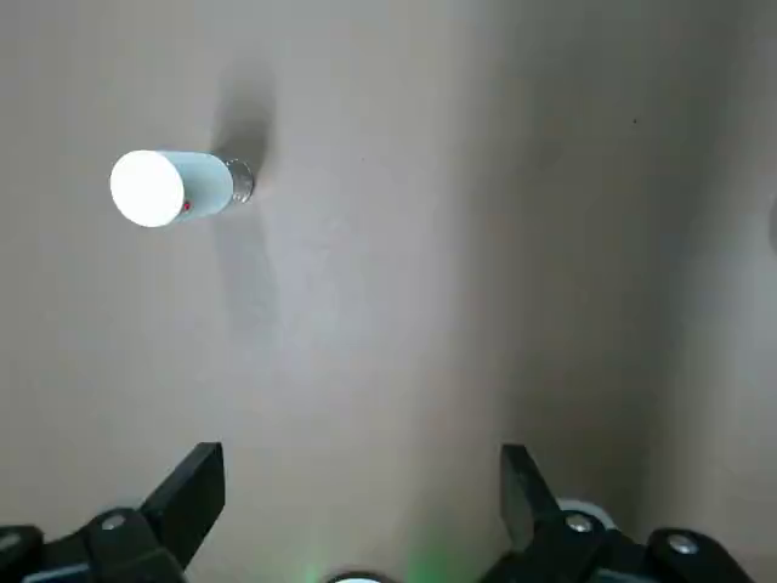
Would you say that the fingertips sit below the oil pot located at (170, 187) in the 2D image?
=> yes
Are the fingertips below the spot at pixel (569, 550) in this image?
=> no
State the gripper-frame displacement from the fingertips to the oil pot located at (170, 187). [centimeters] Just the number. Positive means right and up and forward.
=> [-16.9, +11.0, +22.6]
